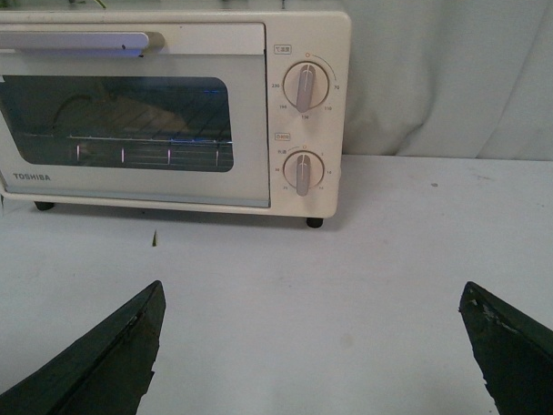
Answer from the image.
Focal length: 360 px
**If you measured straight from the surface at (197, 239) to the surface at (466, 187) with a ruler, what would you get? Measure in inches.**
13.4 inches.

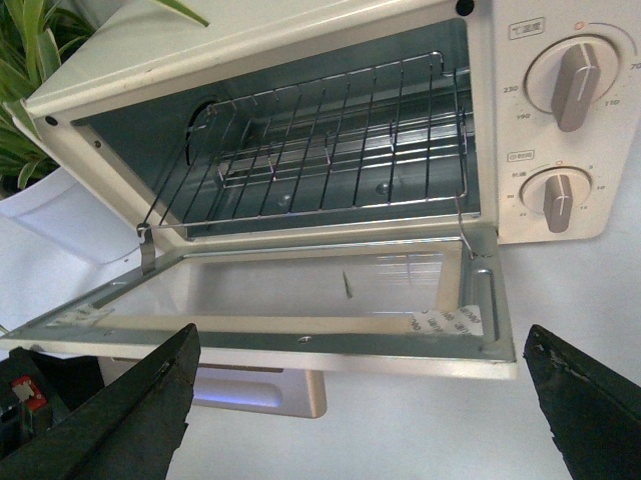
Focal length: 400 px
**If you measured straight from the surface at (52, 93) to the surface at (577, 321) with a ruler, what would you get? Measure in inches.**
14.4 inches.

